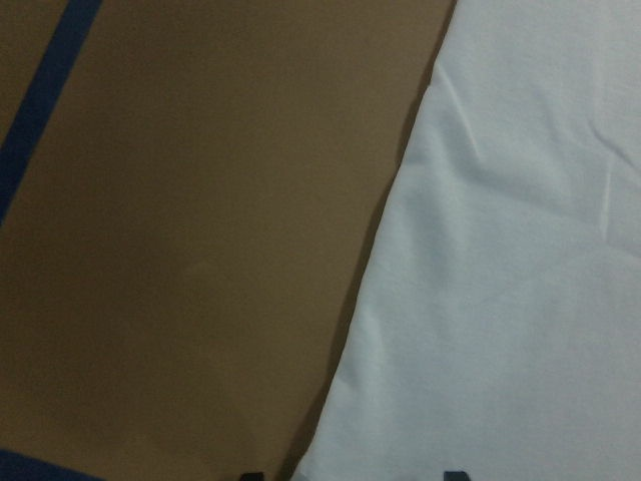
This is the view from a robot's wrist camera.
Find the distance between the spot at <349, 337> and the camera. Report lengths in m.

0.161 meters

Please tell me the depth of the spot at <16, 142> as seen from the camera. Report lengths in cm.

15.2 centimeters

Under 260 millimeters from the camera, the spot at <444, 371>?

Yes

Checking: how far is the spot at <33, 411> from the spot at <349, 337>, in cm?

10.3 centimeters

